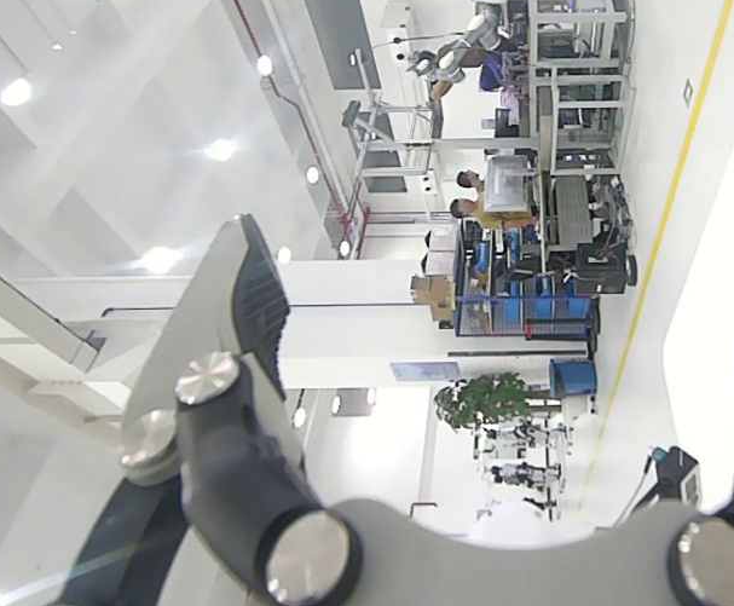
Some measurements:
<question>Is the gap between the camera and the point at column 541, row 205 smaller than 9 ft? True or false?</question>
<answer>False</answer>
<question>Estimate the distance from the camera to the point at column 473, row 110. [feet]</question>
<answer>16.1</answer>
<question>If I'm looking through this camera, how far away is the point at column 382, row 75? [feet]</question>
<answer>21.7</answer>
